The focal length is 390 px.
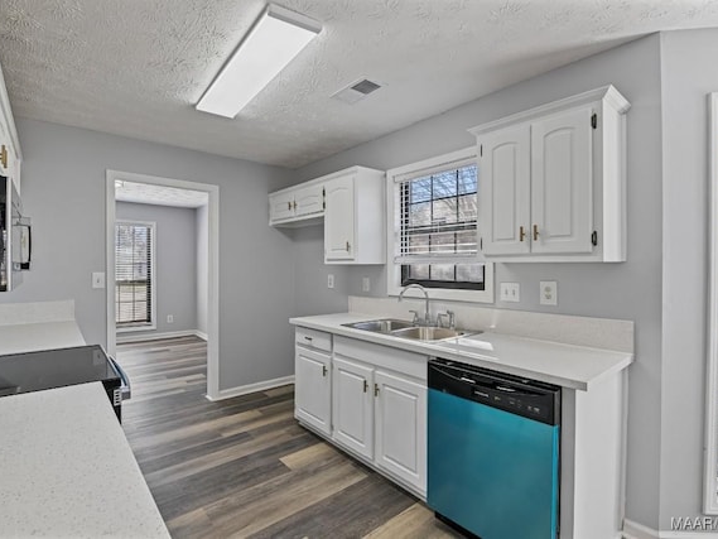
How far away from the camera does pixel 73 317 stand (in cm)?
297

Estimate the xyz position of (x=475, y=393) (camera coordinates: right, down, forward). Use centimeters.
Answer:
(54, 58, 183)

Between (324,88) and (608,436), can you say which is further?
(324,88)

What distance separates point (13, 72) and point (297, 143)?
1.91 metres

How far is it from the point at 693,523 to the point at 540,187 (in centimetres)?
169

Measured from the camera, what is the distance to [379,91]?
2.45 m

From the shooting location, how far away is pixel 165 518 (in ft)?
6.62

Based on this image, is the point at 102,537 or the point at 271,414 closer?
the point at 102,537

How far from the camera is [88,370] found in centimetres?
165

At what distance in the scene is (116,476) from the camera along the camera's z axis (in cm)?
83

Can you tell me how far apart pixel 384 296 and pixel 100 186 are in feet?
8.10

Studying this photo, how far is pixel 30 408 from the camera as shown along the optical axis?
122 cm

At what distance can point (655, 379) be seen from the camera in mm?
1831

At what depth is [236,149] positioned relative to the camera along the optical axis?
3.60 m

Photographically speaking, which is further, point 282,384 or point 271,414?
point 282,384

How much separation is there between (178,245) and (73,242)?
4106 millimetres

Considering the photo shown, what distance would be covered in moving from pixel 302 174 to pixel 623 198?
3.05m

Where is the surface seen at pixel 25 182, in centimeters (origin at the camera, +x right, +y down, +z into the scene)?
(-243, -63, 277)

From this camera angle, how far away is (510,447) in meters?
1.70

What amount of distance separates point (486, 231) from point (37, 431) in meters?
2.08

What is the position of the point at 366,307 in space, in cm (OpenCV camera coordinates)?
(6, 33, 339)

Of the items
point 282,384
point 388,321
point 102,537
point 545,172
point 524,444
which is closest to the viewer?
point 102,537

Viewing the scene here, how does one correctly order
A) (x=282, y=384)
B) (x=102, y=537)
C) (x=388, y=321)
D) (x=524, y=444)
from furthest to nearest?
(x=282, y=384) → (x=388, y=321) → (x=524, y=444) → (x=102, y=537)
